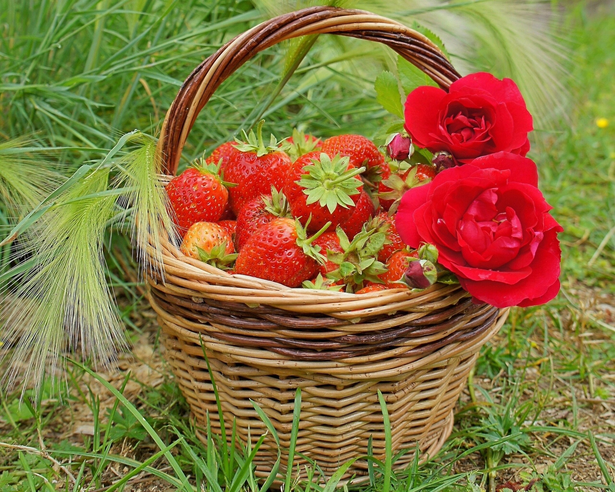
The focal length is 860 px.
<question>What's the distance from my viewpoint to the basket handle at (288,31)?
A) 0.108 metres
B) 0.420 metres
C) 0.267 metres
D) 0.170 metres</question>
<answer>B</answer>
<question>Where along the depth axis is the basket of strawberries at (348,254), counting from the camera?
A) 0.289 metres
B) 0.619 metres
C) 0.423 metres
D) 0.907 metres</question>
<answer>C</answer>
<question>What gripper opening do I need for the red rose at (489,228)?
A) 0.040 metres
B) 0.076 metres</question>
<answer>B</answer>
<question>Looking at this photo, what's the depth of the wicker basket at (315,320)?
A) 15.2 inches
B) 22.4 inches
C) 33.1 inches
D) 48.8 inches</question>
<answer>A</answer>
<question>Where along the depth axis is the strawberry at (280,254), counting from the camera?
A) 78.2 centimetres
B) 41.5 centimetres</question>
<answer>B</answer>
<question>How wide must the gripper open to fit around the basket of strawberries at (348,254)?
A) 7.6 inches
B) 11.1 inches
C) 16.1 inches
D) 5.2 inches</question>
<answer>A</answer>
